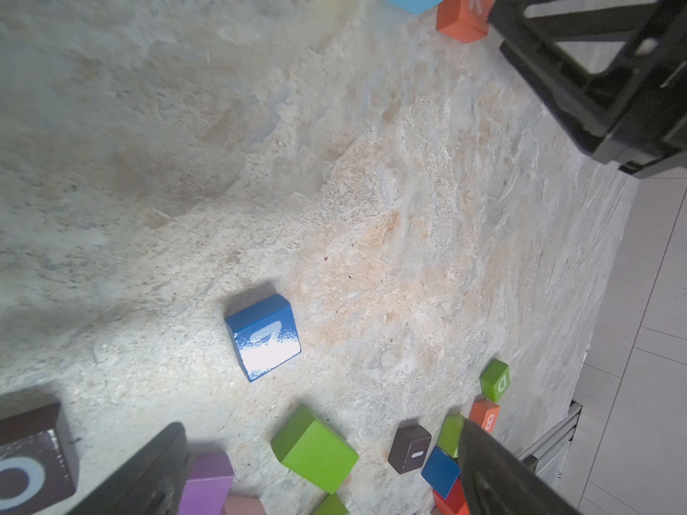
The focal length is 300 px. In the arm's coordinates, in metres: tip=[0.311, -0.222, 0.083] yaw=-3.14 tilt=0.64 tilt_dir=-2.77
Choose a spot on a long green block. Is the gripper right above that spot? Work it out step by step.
Long green block: at (445, 445)
Going straight down, the gripper lands at: (258, 352)
Error right in the image ~ 0.183 m
Error up in the image ~ -0.156 m
Image right, in the arm's axes = (cos(yaw), sin(yaw)) = (cos(-3.14), sin(-3.14)) = (-1.000, -0.002)
Image up, in the arm's axes = (-sin(yaw), cos(yaw)) = (0.002, -1.000)
Move = error right * image right + error up * image up = 0.183 * (-1.000, -0.002) + (-0.156) * (0.002, -1.000) = (-0.183, 0.156) m
New position = tip + move = (0.311, -0.222) + (-0.183, 0.156) = (0.128, -0.066) m
Length of the move = sqrt((-0.183)**2 + 0.156**2) = 0.240 m
Lined up (within 0.02 m)? 0.240 >= 0.02, so no
